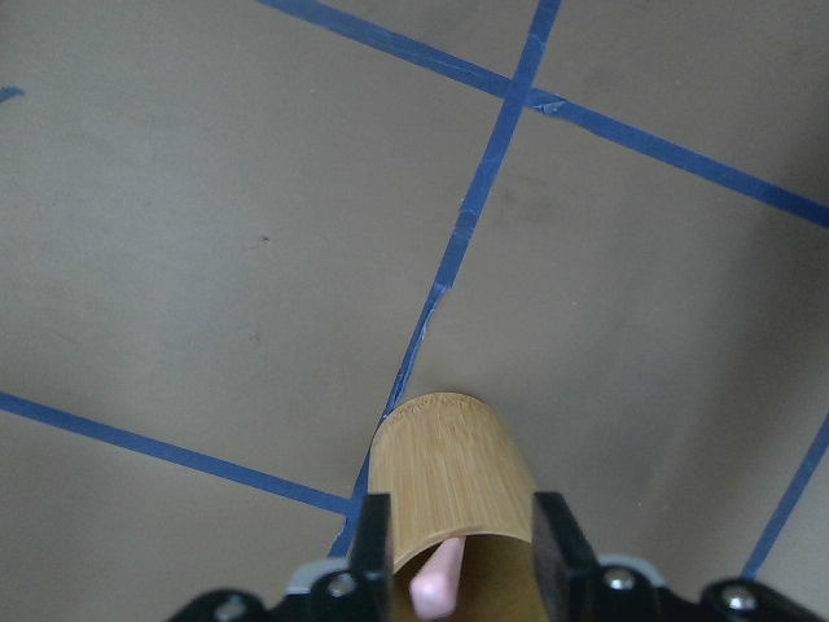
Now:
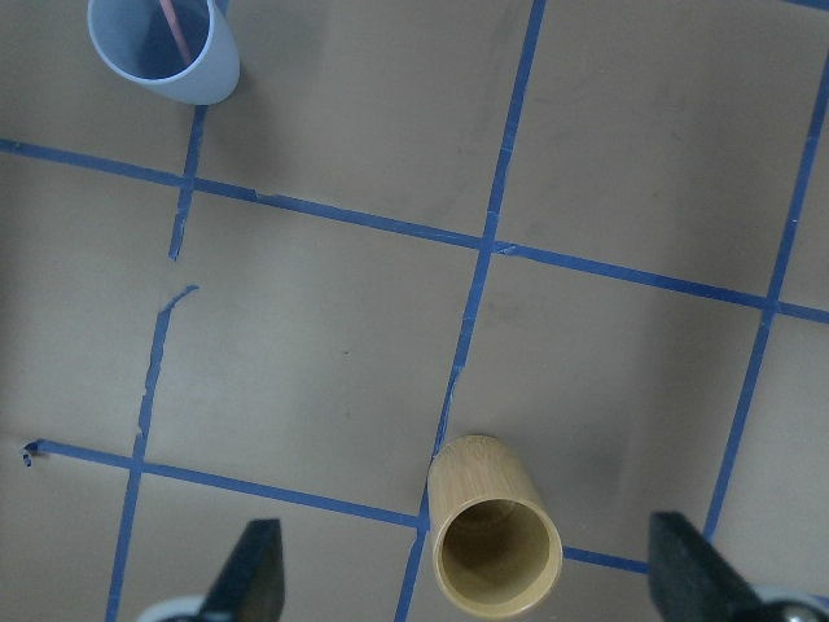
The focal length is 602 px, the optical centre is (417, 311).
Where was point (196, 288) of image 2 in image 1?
[19, 93]
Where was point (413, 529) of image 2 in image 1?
[340, 516]
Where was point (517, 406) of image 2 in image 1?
[522, 357]
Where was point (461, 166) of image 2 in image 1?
out of view
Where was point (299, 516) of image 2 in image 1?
[168, 479]
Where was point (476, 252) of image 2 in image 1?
[498, 101]
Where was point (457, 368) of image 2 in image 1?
[440, 288]
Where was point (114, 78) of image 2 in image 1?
out of view
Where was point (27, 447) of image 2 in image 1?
out of view
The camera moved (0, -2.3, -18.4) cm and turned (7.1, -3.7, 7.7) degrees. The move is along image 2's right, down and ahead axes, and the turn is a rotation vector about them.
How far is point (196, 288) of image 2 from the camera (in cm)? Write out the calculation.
Same point in image 1: (19, 93)
Lens distortion: small
Without the rotation = (19, 93) rotated by (-7.1, 3.7, -7.7) degrees = (65, 229)
Parallax in x = 65 − 196 = -131 px
Pixels from centre = 65 − 417 = -352 px
Depth = (focal length × move right − pixels from centre × move ahead) ÷ parallax = (602 × 0 − (-352) × (-18.4)) ÷ (-131) = (0 − 6476.8) ÷ (-131) = -6476.8 ÷ (-131) = 49.4 cm
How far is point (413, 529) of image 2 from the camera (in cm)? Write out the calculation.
Same point in image 1: (340, 516)
Lens distortion: small
Without the rotation = (340, 516) rotated by (-7.1, 3.7, -7.7) degrees = (411, 608)
Parallax in y = 608 − 529 = 79 px
Pixels from centre = 608 − 311 = 297 px
Depth = (focal length × move down − pixels from centre × move ahead) ÷ parallax = (602 × (-2.3) − 297 × (-18.4)) ÷ 79 = (-1384.6 − (-5464.8)) ÷ 79 = 4080.2 ÷ 79 = 51.6 cm
